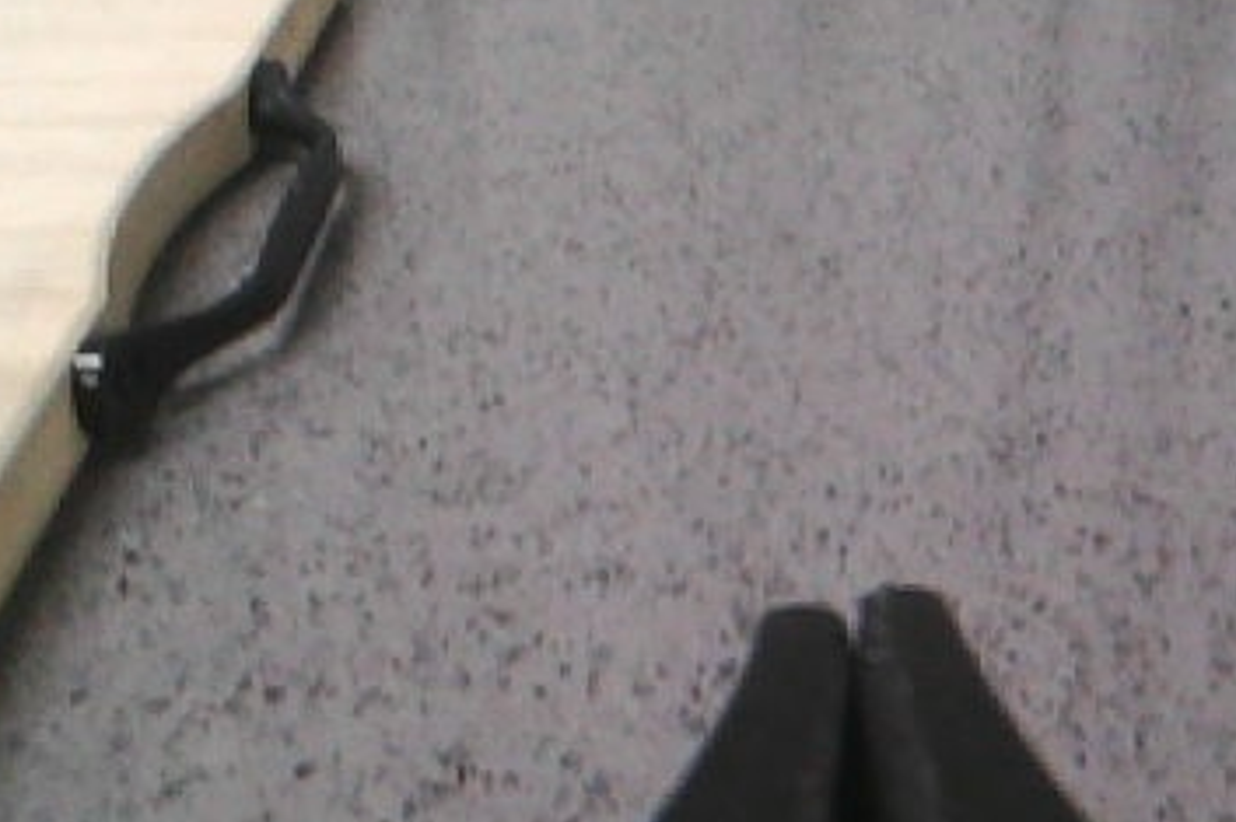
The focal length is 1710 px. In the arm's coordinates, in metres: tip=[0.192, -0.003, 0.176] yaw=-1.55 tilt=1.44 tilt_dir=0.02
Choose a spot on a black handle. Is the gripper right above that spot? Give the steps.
Black handle: pixel (124, 372)
Where the gripper would land: below the image
Offset right in the image ≈ -0.108 m
Offset up in the image ≈ 0.125 m
Image right, in the arm's axes = (cos(yaw), sin(yaw)) = (cos(-1.55), sin(-1.55)) = (0.021, -1.000)
Image up, in the arm's axes = (-sin(yaw), cos(yaw)) = (1.000, 0.021)
Move = offset right × image right + offset up × image up = -0.108 × (0.021, -1.000) + 0.125 × (1.000, 0.021) = (0.123, 0.111) m
Goal = tip + move = (0.192, -0.003) + (0.123, 0.111) = (0.315, 0.108) m
Distance to move = √(0.123² + 0.111²) = 0.166 m
Lined up (within 0.02 m)? 0.166 ≥ 0.02, so no
